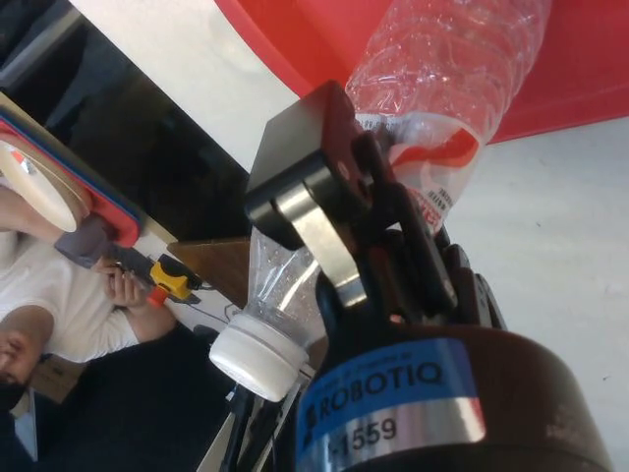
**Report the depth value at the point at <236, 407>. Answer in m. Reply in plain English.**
The point at <236, 407> appears at a camera distance of 1.10m.

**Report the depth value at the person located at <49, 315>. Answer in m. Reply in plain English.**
The person located at <49, 315> appears at a camera distance of 1.77m.

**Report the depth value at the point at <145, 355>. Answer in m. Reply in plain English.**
The point at <145, 355> appears at a camera distance of 2.44m.

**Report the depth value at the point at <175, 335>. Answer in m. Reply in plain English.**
The point at <175, 335> appears at a camera distance of 2.19m.

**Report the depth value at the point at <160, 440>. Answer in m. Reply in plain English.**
The point at <160, 440> appears at a camera distance of 2.41m.

